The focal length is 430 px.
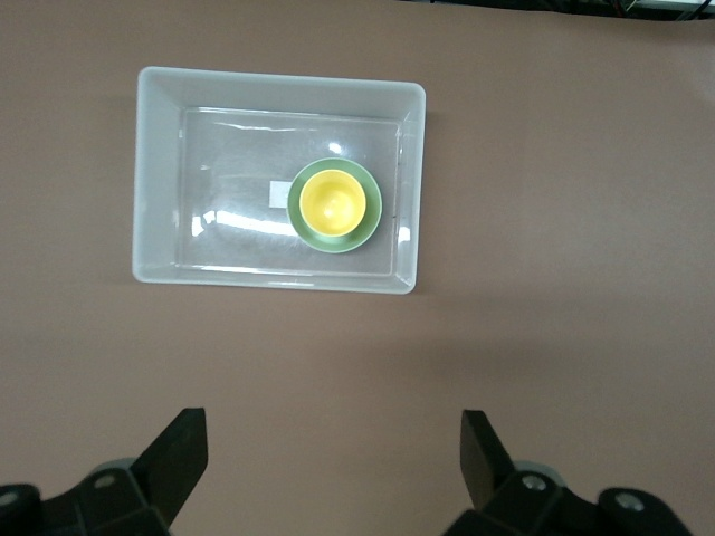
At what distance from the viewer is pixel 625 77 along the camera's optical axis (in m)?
0.596

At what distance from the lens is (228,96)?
53.5 cm

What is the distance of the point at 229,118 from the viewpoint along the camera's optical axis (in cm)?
57.5

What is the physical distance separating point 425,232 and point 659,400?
0.419m

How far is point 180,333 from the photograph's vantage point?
0.584 meters

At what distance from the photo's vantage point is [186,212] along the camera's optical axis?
578 mm

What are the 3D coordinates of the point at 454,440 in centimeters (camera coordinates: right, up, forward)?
(13.1, -23.6, 60.7)

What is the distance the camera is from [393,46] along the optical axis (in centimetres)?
58.2

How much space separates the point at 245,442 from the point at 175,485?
509 mm

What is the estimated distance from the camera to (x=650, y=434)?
24.43 inches

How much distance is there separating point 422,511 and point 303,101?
0.582 meters

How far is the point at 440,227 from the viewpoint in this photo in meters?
0.595

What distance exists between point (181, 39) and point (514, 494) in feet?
2.136

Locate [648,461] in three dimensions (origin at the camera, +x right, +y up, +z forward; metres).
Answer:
(0.417, -0.274, 0.622)

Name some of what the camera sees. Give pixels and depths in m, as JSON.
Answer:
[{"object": "box", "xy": [156, 180], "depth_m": 0.517}, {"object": "bowl", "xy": [370, 228], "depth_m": 0.554}, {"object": "cup", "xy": [333, 204], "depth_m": 0.545}]

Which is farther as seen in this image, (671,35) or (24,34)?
(671,35)
